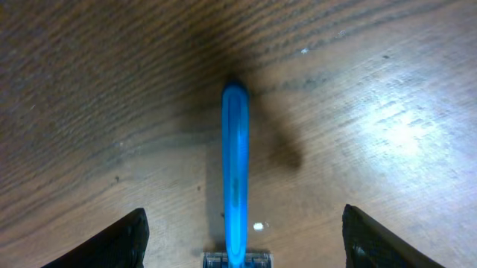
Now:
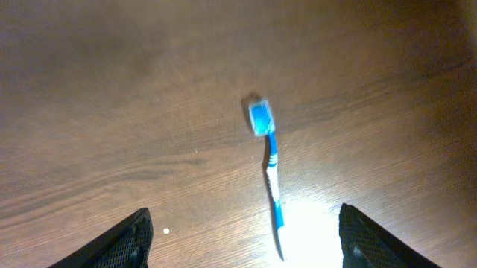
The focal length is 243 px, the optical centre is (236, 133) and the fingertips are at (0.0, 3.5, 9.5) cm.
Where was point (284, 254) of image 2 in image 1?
out of view
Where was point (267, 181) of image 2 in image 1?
out of view
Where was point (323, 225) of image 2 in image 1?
out of view
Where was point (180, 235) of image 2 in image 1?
[286, 229]
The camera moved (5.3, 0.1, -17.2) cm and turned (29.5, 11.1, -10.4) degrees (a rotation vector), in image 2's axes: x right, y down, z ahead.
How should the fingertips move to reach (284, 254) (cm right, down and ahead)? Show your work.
In image 1: out of view, so can't triangulate
Depth ≈ 27.2 cm
Right of the camera ≈ 5.4 cm
Down from the camera ≈ 13.7 cm
Offset = (right, down, depth) - fingertips = (5.4, 13.7, 27.2) - (0.0, 3.5, 9.5) = (5.4, 10.2, 17.7) cm
Is that point where the fingertips would close? no
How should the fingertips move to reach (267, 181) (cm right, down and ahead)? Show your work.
In image 1: out of view, so can't triangulate
Depth ≈ 27.8 cm
Right of the camera = (x - centre x) * depth / focal length = (267 - 236) * 27.8 / 243 = 3.5 cm
Down from the camera = (y - centre y) * depth / focal length = (181 - 133) * 27.8 / 243 = 5.5 cm
Offset = (right, down, depth) - fingertips = (3.5, 5.5, 27.8) - (0.0, 3.5, 9.5) = (3.5, 2.0, 18.3) cm
Is that point where the fingertips would close? no
